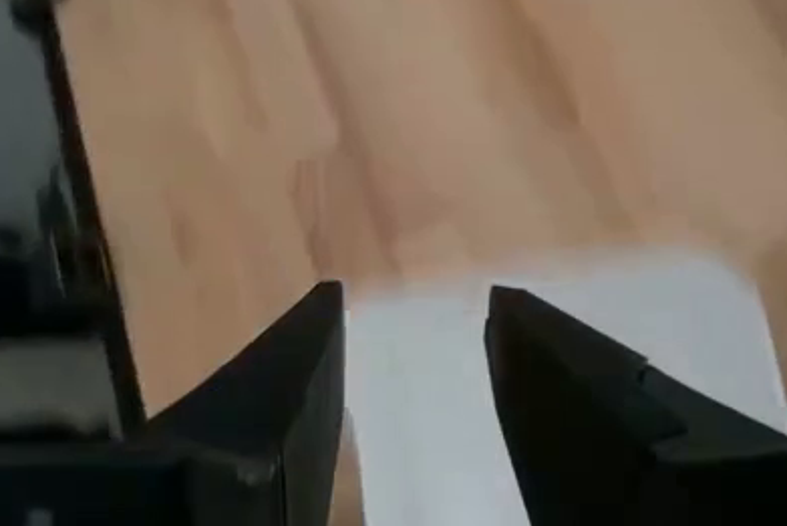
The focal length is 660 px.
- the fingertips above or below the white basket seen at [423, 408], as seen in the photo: Above.
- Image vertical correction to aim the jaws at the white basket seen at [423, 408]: Down.
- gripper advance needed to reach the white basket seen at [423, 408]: 7.9 in.
